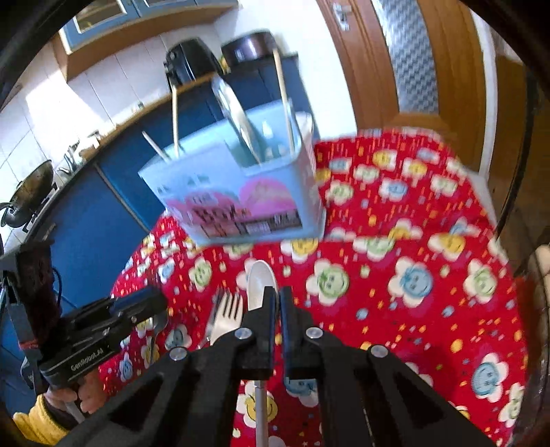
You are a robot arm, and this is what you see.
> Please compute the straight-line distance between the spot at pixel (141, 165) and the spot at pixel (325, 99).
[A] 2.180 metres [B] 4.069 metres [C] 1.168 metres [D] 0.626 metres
C
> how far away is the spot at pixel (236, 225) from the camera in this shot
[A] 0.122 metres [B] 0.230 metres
B
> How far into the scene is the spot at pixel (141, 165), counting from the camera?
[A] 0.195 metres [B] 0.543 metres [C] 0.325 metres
B
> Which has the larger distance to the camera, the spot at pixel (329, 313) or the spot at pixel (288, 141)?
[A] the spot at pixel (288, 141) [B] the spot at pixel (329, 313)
A
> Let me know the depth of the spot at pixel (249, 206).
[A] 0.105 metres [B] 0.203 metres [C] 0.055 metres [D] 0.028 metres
B
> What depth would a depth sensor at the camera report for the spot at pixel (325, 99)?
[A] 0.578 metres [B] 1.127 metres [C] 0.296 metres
B
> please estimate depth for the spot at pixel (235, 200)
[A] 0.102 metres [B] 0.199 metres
B
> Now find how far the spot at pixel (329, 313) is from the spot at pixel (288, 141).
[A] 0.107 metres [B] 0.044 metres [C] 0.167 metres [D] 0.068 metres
C
